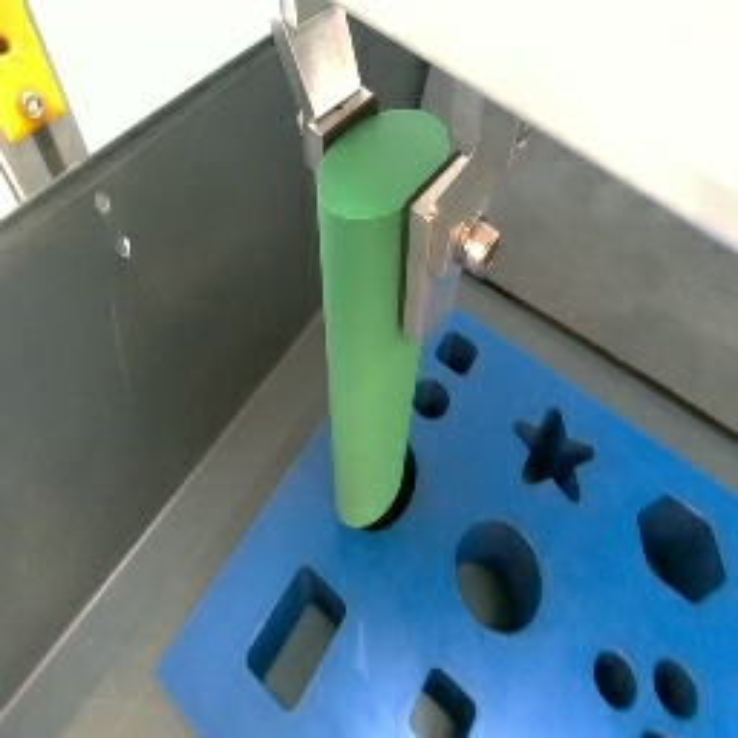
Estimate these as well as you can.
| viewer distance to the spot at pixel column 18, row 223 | 192 mm |
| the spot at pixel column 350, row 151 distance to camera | 121 mm |
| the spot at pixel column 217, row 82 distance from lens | 252 mm |
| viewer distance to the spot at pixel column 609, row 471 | 248 mm |
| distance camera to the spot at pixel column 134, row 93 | 265 mm |
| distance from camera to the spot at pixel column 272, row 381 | 332 mm |
